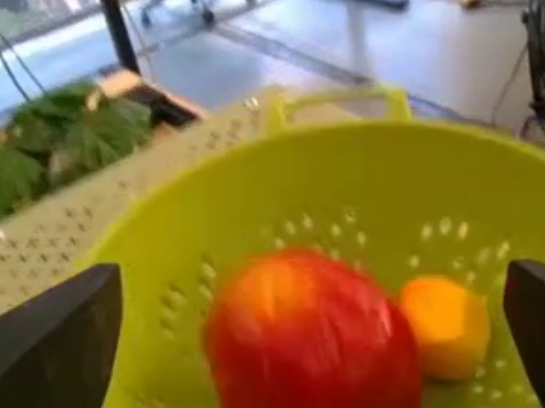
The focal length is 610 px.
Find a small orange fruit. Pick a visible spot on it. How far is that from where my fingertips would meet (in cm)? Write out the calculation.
Where the fingertips would meet: pixel (327, 283), depth ≈ 10.9 cm
Small orange fruit: pixel (444, 324), depth ≈ 18.2 cm
Ahead = object depth - fingertip depth = 18.2 - 10.9 = 7.3 cm
Right of the fingertips ≈ 4.2 cm
Down from the fingertips ≈ 2.5 cm
Total distance = √(ahead² + right² + down²) = √(7.3² + 4.2² + 2.5²) = 8.8 cm
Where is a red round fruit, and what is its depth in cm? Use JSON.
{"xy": [311, 363], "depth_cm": 14.7}
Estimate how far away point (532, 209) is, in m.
0.186
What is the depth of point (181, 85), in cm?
281.5
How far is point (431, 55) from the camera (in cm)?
265.4
